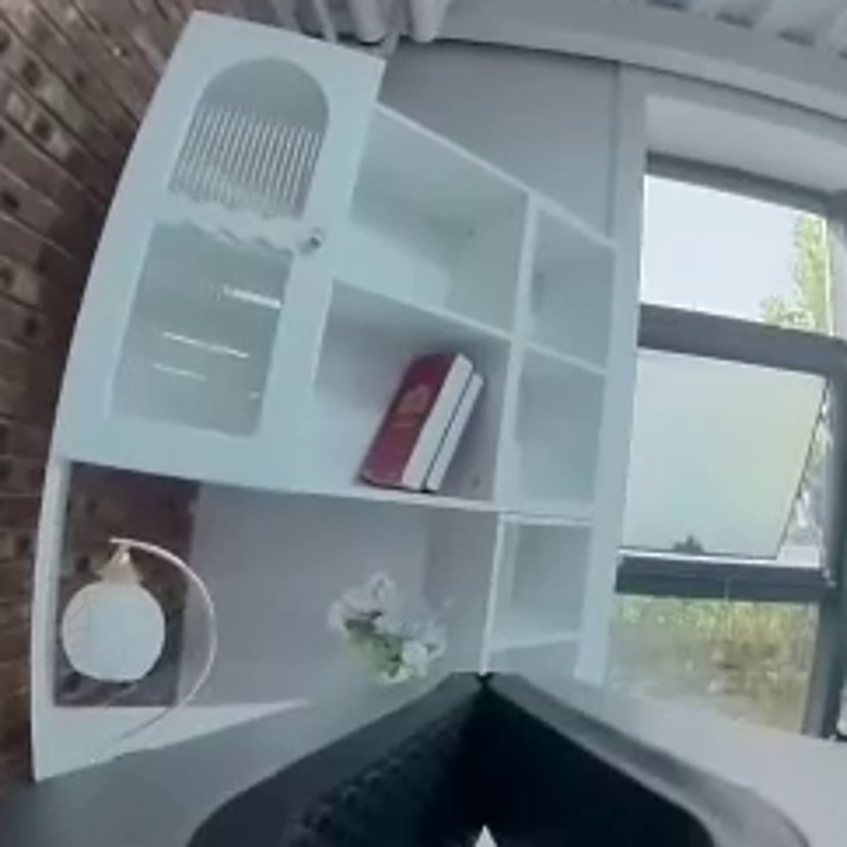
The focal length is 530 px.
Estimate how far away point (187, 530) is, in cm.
128.1
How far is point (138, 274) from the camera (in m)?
0.573
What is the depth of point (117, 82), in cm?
75.6
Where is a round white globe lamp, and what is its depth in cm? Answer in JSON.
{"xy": [113, 628], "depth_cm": 54.3}
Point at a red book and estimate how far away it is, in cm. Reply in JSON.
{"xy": [421, 418], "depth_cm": 95.4}
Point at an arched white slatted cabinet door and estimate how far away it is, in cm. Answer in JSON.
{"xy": [246, 155], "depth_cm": 66.5}
